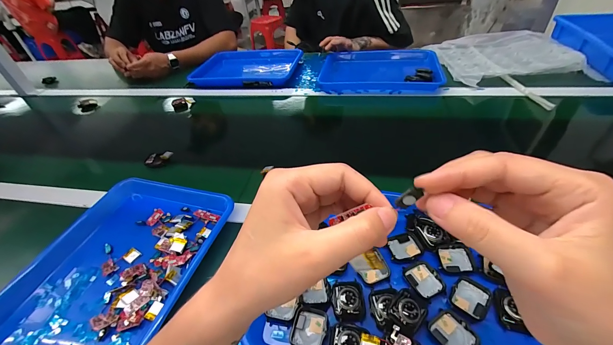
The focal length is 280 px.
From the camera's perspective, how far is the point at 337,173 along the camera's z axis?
6.34 inches

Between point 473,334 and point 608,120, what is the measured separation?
1555 mm

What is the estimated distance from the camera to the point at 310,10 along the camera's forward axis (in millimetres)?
1120

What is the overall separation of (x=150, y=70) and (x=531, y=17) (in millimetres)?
2148

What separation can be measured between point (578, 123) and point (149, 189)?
173.5 cm

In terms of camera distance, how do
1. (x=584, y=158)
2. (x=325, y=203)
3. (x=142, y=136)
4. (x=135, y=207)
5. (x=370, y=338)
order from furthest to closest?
1. (x=584, y=158)
2. (x=142, y=136)
3. (x=135, y=207)
4. (x=370, y=338)
5. (x=325, y=203)

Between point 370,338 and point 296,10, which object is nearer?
point 370,338

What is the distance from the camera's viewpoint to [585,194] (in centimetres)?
12.6

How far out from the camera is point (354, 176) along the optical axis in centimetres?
16.4

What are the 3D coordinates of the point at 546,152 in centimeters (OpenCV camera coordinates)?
(119.8, -10.1, 138.0)

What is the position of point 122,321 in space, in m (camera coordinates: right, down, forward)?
(-0.228, 0.185, 0.343)

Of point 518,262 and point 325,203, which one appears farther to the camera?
point 325,203

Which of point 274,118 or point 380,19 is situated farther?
point 274,118

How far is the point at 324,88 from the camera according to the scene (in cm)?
75.5

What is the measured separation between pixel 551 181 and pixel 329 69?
788 mm

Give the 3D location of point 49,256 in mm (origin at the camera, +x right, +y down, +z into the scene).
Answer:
(-388, 127, 418)

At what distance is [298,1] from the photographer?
114.6 cm

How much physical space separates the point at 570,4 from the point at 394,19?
1.111 m

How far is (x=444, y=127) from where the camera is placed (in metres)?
2.102

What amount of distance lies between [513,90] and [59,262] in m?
0.950

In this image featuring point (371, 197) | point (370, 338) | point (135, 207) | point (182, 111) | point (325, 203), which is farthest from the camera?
point (182, 111)

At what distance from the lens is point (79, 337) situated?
0.350 meters

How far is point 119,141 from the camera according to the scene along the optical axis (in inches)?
40.14
